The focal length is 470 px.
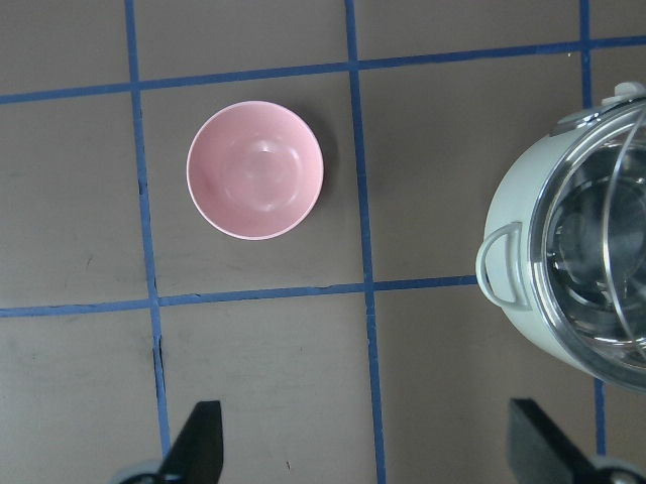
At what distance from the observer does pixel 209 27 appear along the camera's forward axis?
1.651ft

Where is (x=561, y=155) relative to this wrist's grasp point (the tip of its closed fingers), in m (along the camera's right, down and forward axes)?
(0.171, -0.125, 0.203)

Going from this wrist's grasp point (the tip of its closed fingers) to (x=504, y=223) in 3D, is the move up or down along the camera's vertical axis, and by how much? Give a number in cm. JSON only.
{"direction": "up", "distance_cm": 7.4}

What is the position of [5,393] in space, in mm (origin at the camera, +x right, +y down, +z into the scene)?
(-370, 176, 533)

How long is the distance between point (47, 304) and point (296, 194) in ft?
1.014

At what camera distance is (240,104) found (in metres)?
0.448

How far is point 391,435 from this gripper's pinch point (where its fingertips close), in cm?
38.9

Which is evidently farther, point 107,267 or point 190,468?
point 107,267

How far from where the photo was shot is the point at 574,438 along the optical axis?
0.503 meters

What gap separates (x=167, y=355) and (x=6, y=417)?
0.206m

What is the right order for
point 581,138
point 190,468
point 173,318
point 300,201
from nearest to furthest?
point 190,468 < point 581,138 < point 300,201 < point 173,318

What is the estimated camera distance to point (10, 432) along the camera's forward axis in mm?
535

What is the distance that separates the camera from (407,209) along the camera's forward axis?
19.75 inches

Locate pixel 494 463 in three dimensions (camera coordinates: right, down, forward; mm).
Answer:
(182, 243, 509)

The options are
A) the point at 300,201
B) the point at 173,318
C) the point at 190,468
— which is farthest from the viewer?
the point at 173,318

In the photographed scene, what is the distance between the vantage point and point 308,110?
0.502 metres

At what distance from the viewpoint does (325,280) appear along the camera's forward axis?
0.509m

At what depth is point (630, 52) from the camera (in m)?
0.484

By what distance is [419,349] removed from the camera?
0.507 metres

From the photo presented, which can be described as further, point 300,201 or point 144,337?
point 144,337

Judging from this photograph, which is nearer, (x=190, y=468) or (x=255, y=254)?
(x=190, y=468)

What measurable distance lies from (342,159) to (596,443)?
0.411 m

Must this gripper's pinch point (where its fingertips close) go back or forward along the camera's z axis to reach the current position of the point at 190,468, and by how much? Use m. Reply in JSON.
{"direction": "back", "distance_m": 0.047}

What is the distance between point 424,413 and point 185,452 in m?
0.441

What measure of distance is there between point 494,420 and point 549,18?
0.432 metres

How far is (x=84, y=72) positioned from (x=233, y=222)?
0.796 ft

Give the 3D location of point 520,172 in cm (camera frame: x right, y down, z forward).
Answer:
(17.4, -6.2, 42.1)
